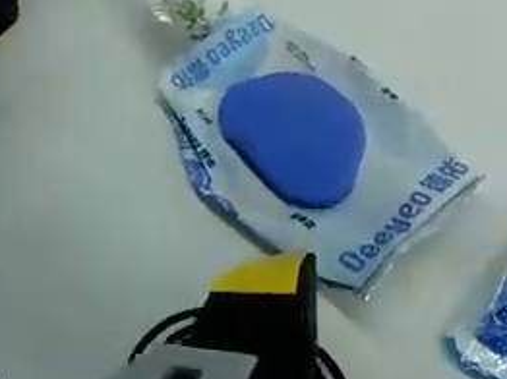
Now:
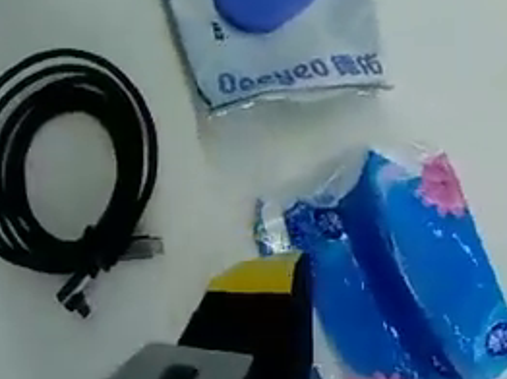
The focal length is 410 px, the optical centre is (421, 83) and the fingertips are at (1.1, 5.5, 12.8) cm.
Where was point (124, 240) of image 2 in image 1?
out of view
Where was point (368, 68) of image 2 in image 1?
[455, 173]
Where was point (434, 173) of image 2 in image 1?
out of view
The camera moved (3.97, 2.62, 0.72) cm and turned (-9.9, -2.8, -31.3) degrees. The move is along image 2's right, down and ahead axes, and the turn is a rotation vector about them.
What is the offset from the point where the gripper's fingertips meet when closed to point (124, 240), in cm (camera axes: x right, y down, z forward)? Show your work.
Same point in image 1: out of view, so can't triangulate
Estimated depth ≈ 13.4 cm
Right of the camera ≈ -12.9 cm
Down from the camera ≈ 6.9 cm
From the fingertips = (right, down, depth) - fingertips = (-12.9, 6.9, 13.4) - (1.1, 5.5, 12.8) = (-14.0, 1.4, 0.6) cm
Is that point where the fingertips would close? no
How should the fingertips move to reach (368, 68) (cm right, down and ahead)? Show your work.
Same point in image 1: (455, 173)
Lens distortion: small
With the camera's turn undone = (455, 173) rotated by (9.9, 2.8, 31.3) degrees = (441, 114)
Disparity in x = 441 - 368 = 73 px
Pixels from centre = 441 - 421 = 20 px
Depth = (focal length × move right - pixels from centre × move ahead) / disparity = (410 × 3.97 - 20 × 0.72) / 73 = (1627.7 - 14.4) / 73 = 1613.3 / 73 = 22.1 cm
Right of the camera = (x - centre x) × depth / focal length = (368 - 421) × 22.1 / 410 = -2.9 cm
Down from the camera = (y - centre y) × depth / focal length = (68 - 83) × 22.1 / 410 = -0.8 cm
From the fingertips = (right, down, depth) - fingertips = (-2.9, -0.8, 22.1) - (1.1, 5.5, 12.8) = (-4.0, -6.3, 9.3) cm
Is that point where the fingertips would close? no
